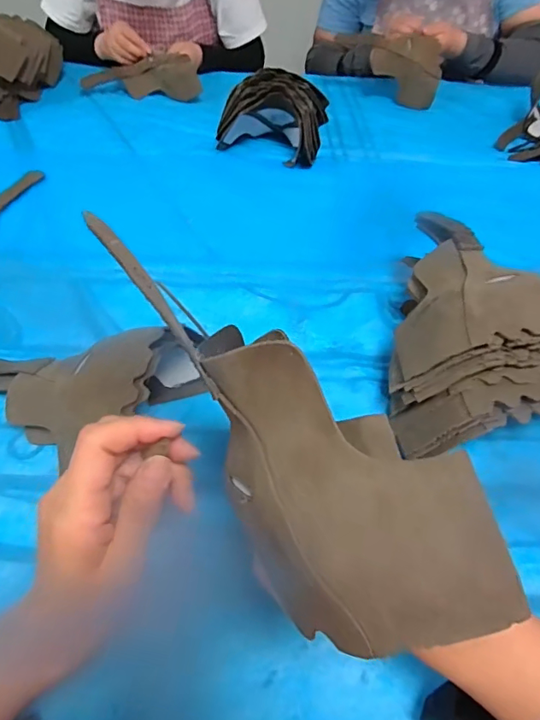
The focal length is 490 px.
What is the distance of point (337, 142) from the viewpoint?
2.634 ft

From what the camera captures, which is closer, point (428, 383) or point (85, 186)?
point (428, 383)

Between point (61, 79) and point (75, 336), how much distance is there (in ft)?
2.35

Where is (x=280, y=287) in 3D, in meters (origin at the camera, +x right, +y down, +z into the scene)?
(0.012, -0.083, 0.557)

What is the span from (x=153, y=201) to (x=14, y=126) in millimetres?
343

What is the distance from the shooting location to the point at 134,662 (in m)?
0.31

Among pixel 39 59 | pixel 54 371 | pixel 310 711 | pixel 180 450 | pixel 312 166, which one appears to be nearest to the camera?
pixel 180 450

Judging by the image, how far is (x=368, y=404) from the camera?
0.46 meters

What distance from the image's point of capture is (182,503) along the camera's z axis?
10.86 inches

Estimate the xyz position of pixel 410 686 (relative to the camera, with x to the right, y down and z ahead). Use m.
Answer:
(0.090, 0.209, 0.317)

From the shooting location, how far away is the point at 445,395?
1.318 ft

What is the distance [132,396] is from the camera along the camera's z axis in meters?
0.36

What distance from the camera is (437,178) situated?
0.74 meters

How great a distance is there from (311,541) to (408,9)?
3.832 feet

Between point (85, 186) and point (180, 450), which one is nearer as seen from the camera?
point (180, 450)

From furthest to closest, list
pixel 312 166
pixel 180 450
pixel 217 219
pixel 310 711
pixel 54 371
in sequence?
pixel 312 166
pixel 217 219
pixel 54 371
pixel 310 711
pixel 180 450

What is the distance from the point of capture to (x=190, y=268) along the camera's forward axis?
1.842ft

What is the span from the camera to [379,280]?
1.904 feet

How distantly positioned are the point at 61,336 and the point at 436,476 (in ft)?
1.39

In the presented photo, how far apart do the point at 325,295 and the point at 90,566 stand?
15.41 inches

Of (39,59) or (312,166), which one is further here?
(39,59)

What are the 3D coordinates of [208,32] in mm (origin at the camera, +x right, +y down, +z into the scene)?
(-135, -715, 1051)
